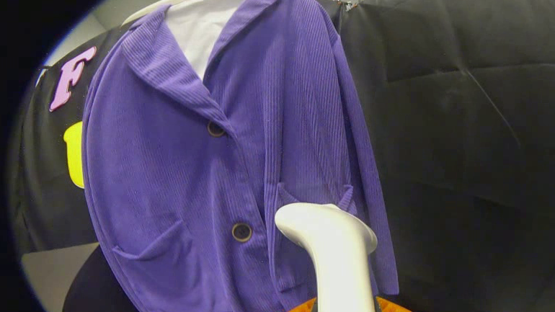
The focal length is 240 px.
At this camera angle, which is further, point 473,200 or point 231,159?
point 473,200

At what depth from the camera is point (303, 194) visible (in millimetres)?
246

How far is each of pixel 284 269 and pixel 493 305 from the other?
0.636m

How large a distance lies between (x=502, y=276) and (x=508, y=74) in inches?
22.96

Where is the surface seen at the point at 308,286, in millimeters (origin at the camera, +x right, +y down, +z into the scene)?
(28, 178, 242)

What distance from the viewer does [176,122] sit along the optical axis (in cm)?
24.5

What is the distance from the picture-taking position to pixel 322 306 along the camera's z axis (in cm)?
9.2

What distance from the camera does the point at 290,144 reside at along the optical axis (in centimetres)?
25.3

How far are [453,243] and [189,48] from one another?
767 millimetres

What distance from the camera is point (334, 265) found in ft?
0.371

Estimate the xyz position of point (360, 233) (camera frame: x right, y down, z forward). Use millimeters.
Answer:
(52, 56, 137)

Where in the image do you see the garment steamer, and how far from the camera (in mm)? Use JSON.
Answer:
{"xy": [342, 305], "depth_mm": 87}

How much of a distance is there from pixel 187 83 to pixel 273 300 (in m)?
0.293

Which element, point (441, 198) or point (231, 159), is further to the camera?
point (441, 198)

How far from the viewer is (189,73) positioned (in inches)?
9.39

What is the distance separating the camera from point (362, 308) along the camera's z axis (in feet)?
0.270

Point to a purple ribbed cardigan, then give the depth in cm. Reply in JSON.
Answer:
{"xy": [219, 167], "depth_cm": 24.1}

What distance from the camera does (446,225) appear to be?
502mm

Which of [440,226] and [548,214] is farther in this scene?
[440,226]
